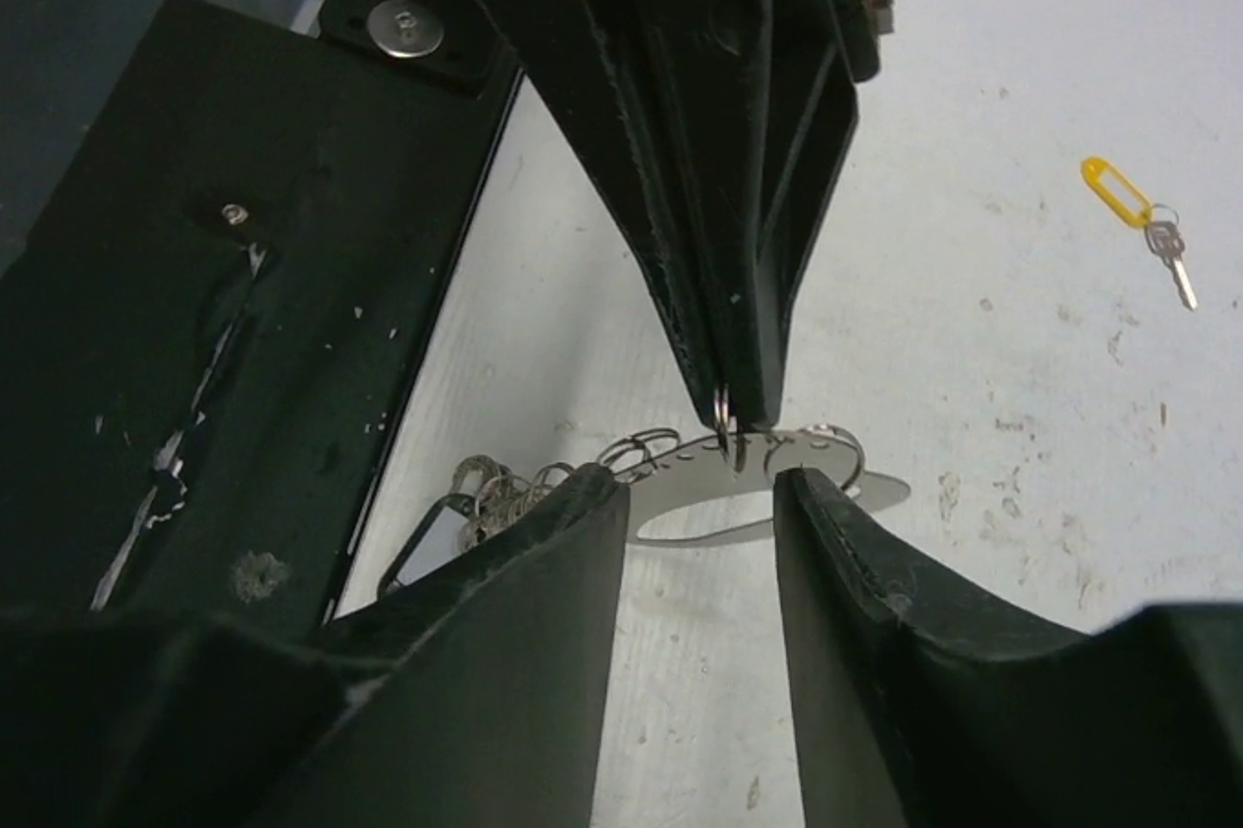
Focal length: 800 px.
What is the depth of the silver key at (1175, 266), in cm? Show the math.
Real span ≈ 5.3 cm
Opposite edges: (1156, 222), (1194, 309)
Apparent span = sqrt((1194 - 1156)^2 + (309 - 222)^2) = 95 px
Depth = focal length * real span / apparent span = 800 * 5.3 / 95 = 44.6 cm
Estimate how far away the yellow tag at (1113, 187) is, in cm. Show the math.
Real span ≈ 4.9 cm
Opposite edges: (1086, 160), (1148, 222)
Apparent span = sqrt((1148 - 1086)^2 + (222 - 160)^2) = 88 px
Depth = focal length * real span / apparent span = 800 * 4.9 / 88 = 44.5 cm
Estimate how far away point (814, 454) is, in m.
0.18
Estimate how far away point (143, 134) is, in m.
0.29
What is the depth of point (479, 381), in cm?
30.4
